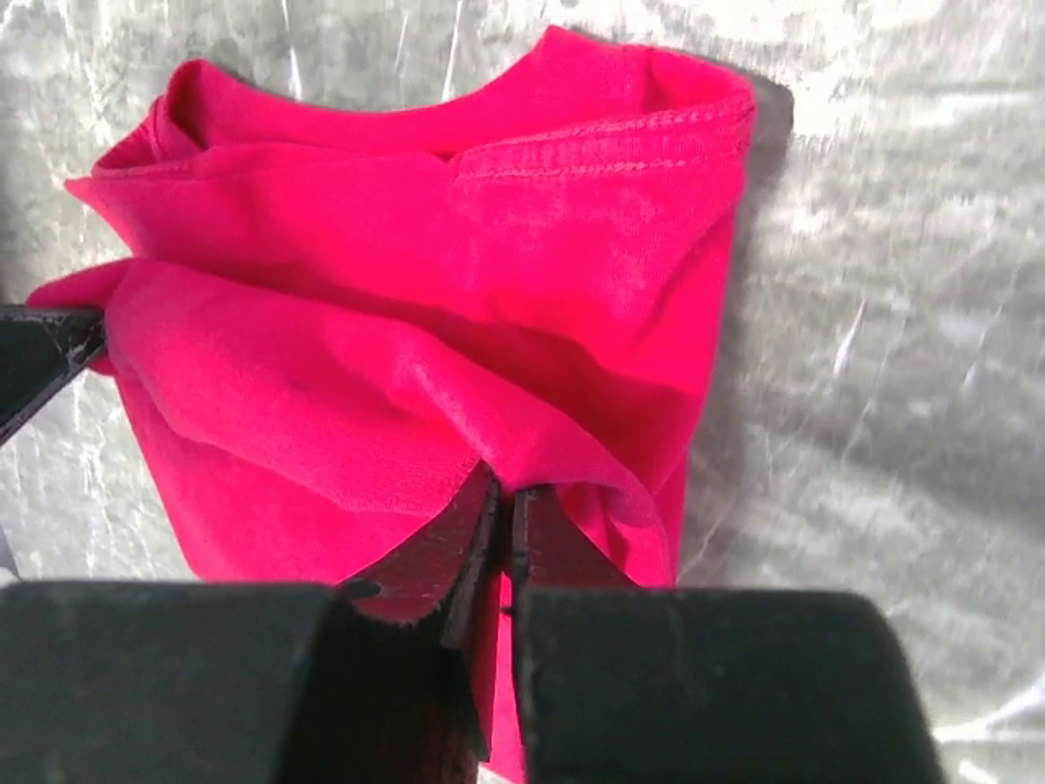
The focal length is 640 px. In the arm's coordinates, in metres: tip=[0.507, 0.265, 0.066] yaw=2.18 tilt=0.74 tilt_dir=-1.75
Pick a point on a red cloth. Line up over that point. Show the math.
Red cloth: pixel (361, 306)
Going straight down, the gripper lands at: (570, 428)
Gap right in the picture ≈ -0.076 m
Gap up in the picture ≈ 0.022 m
Picture right, in the arm's axes = (cos(yaw), sin(yaw)) = (cos(2.18), sin(2.18)) = (-0.572, 0.820)
Picture up, in the arm's axes = (-sin(yaw), cos(yaw)) = (-0.820, -0.572)
Move = gap right × picture right + gap up × picture up = -0.076 × (-0.572, 0.820) + 0.022 × (-0.820, -0.572) = (0.025, -0.075) m
Target = tip + move = (0.507, 0.265) + (0.025, -0.075) = (0.532, 0.190) m
Length of the move = √(0.025² + (-0.075)²) = 0.079 m
Lined up to begin with (within 0.02 m)? 0.079 ≥ 0.02, so no
